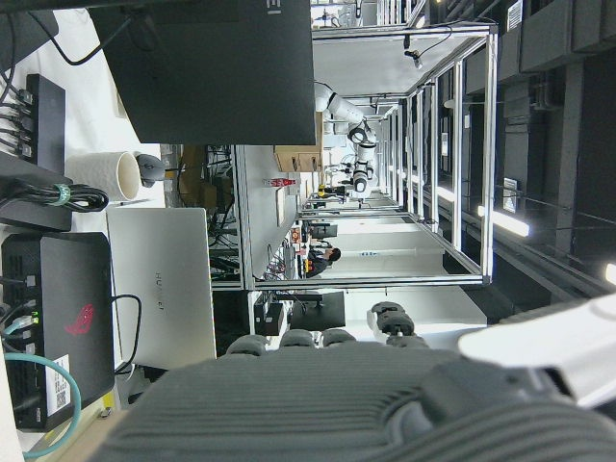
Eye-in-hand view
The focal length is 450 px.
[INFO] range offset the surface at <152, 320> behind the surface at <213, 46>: 19.6cm
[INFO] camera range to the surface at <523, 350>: 10.3cm
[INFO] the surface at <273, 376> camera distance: 9.6cm
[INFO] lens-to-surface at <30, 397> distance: 58.3cm
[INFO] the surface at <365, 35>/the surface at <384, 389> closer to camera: The surface at <384, 389>
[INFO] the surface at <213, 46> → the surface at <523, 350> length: 66.8cm
